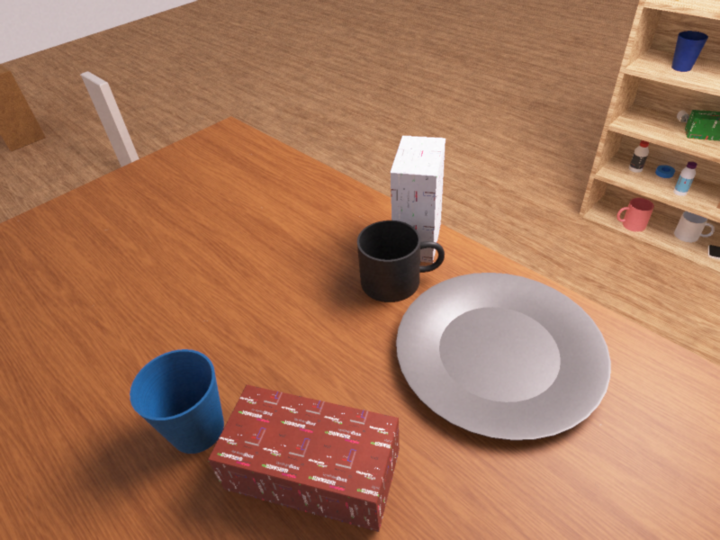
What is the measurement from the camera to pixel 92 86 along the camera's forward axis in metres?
2.35

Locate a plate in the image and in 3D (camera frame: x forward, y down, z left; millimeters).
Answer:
(503,355), at (686, 113, -188)

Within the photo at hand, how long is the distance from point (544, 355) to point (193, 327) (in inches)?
19.32

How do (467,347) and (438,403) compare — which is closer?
(438,403)

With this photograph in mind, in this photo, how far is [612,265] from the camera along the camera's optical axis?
1993mm

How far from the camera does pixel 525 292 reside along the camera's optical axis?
754mm

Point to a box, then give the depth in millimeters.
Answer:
(309, 455), 532 millimeters

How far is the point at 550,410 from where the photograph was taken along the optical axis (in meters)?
0.62

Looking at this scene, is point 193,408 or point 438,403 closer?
point 193,408

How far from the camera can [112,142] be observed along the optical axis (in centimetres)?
258.9

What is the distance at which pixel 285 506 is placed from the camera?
566 mm

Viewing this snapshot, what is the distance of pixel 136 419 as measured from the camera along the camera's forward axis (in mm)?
657

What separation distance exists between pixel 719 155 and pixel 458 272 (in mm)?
1419

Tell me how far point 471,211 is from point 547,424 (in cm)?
175.7

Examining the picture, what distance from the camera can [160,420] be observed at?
542mm

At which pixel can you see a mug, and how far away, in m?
(394,273), 0.732 m

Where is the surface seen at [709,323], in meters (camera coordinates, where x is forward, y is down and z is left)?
(1.764, 0.180, -1.178)

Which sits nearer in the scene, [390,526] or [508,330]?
[390,526]

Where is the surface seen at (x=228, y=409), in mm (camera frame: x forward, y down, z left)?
(660, 175, 166)

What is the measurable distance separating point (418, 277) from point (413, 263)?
43mm
